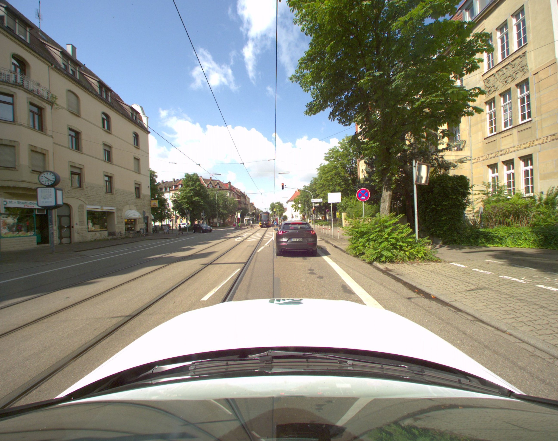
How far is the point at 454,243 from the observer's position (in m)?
9.41

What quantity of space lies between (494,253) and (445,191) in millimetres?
3100

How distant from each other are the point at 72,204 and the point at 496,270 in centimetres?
2819

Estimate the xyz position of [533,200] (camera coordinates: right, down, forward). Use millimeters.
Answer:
(13302, -993, 11091)

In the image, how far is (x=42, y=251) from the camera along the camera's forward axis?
46.5 feet

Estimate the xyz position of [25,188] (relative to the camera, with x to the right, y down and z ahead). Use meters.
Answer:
(-17.88, -2.11, 14.51)

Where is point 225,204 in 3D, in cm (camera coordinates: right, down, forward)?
(-1955, -513, 7145)

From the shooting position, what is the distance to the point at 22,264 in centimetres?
1026

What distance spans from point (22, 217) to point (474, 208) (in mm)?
33812

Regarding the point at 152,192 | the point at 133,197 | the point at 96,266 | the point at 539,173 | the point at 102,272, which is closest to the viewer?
the point at 102,272

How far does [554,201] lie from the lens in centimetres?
1015

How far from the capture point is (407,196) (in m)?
13.6

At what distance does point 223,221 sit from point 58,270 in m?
68.0

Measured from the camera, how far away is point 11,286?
236 inches

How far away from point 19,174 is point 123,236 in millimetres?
12023

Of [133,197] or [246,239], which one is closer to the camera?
[246,239]

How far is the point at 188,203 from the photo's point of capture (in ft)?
155

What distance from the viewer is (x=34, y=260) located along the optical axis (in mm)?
11094

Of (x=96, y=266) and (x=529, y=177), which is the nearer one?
(x=96, y=266)

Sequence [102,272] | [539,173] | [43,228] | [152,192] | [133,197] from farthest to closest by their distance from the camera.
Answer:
1. [152,192]
2. [133,197]
3. [43,228]
4. [539,173]
5. [102,272]

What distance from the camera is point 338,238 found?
49.6 ft

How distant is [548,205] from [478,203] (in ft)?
11.4

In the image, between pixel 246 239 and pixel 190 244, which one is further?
pixel 246 239
